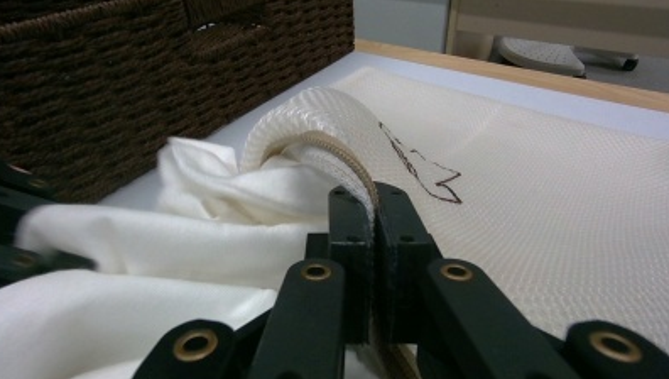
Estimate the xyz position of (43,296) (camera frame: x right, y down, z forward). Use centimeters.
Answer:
(-8.1, 3.0, 10.1)

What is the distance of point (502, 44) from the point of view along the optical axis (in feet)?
5.382

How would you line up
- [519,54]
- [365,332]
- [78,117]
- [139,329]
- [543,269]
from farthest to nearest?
[519,54] > [78,117] > [543,269] > [139,329] > [365,332]

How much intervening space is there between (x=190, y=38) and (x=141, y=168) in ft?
0.350

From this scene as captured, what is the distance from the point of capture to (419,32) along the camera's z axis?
1.385 m

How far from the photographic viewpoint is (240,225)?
0.141 metres

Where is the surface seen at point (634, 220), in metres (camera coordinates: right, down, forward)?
(0.174, 0.018, 0.212)

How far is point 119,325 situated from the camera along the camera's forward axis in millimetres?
114

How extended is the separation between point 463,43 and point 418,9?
0.741 feet

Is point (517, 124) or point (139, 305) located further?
point (517, 124)

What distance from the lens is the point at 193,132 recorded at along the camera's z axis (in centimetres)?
30.8

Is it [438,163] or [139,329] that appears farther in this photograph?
[438,163]

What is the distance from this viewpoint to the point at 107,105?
248mm

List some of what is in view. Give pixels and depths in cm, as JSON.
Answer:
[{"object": "cloth", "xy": [186, 232], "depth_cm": 14.1}, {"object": "bag", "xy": [315, 120], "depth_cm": 13.6}, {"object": "basket", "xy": [146, 63], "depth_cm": 25.9}, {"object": "drawing", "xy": [424, 168], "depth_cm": 26.3}]

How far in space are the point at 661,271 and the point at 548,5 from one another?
124.8cm

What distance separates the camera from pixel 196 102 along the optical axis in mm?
303

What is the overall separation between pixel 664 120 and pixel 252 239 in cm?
34.5

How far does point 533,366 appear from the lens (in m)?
0.048
